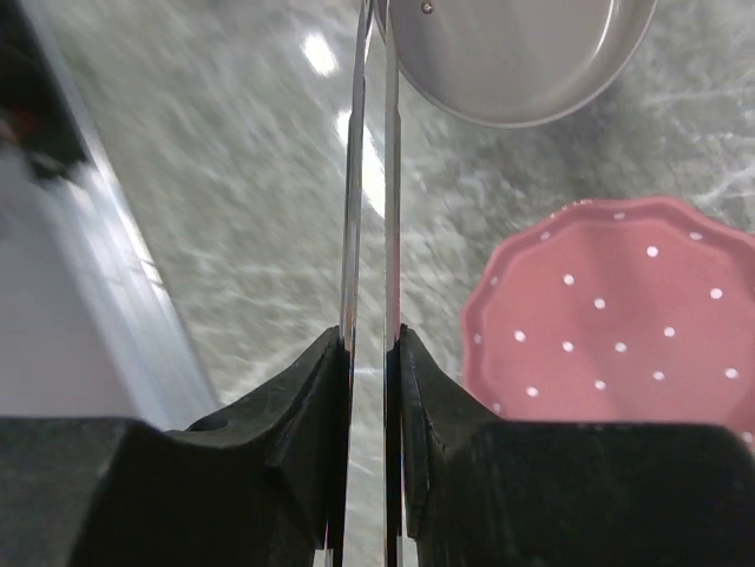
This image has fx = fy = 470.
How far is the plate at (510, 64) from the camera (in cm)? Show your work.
Real span ≈ 10.1 cm
Edge pixels: (401, 63), (625, 63)
Span in the image = 625 - 401 = 224 px
Depth = focal length · real span / span in the image = 470 · 10.1 / 224 = 21.2 cm
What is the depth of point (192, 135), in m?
0.386
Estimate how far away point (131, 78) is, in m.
0.395
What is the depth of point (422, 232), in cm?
33.9
